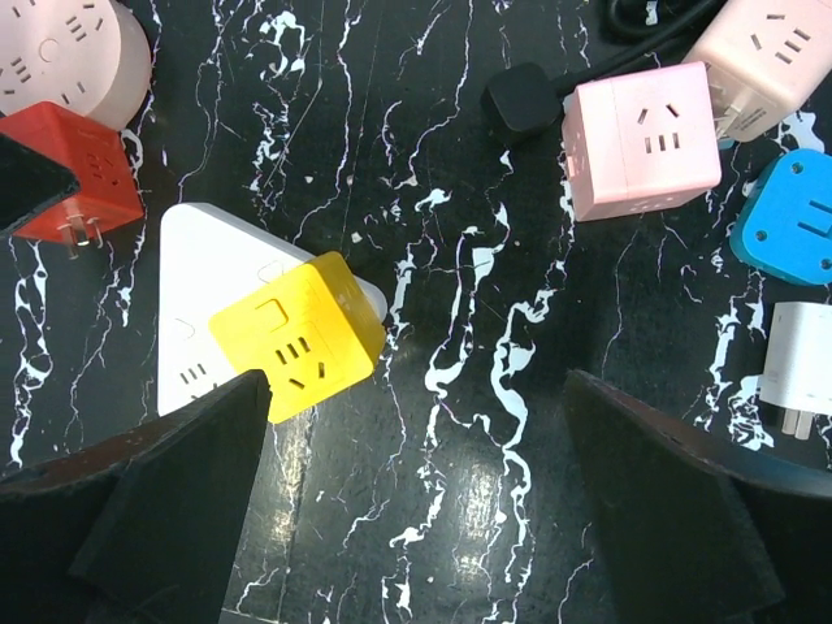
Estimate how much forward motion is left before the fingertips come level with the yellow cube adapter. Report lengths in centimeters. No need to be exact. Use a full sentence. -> Measured along the approach axis, the fingertips are short of the yellow cube adapter by 6 cm.
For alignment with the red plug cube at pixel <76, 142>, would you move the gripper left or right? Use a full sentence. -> Horizontally, the red plug cube at pixel <76, 142> is offset from the gripper to the left.
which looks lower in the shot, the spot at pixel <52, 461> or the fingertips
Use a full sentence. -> The spot at pixel <52, 461> is lower in the shot.
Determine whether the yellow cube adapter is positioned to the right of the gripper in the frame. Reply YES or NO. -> NO
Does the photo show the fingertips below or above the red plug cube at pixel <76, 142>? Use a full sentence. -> In the photo, the fingertips are below the red plug cube at pixel <76, 142>.
